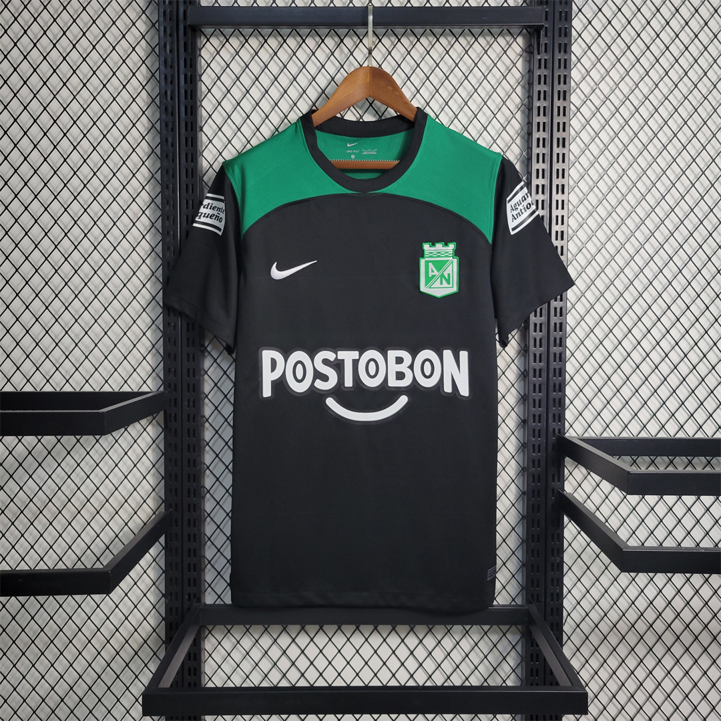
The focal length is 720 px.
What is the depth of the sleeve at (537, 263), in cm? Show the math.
Endpoints: (503, 158), (523, 322)
Real span ≈ 25.2 cm
Span in the image = √((523 − 503)² + (322 − 158)²) = 165 px
Depth = focal length × real span ÷ span in the image = 720 × 25.2 ÷ 165 = 110.0 cm
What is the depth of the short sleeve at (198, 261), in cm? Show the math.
Endpoints: (221, 167), (214, 336)
Real span ≈ 25.7 cm
Span in the image = √((221 − 214)² + (336 − 167)²) = 169 px
Depth = focal length × real span ÷ span in the image = 720 × 25.7 ÷ 169 = 109.5 cm
